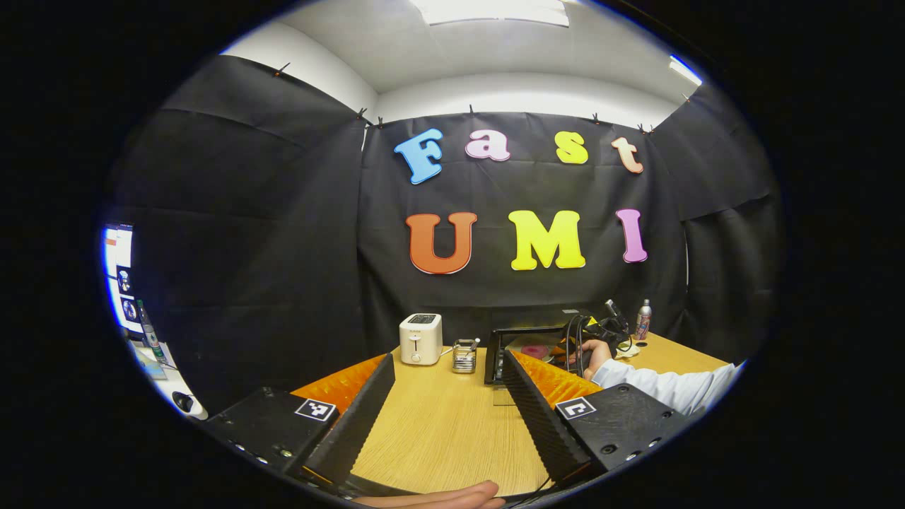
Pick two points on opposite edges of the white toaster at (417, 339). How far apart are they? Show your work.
Physical size ~ 12.8 cm
Edge pixels: (399, 339), (442, 339)
Size in the image = 442 - 399 = 43 px
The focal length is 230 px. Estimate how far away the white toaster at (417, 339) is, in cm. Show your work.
Depth = focal length * physical size / size in the image = 230 * 12.8 / 43 = 68.5 cm
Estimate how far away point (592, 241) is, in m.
0.850
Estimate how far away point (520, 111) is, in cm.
107.0
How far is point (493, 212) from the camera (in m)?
0.946
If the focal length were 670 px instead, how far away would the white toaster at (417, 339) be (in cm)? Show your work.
Depth = focal length * physical size / size in the image = 670 * 12.8 / 43 = 199.4 cm
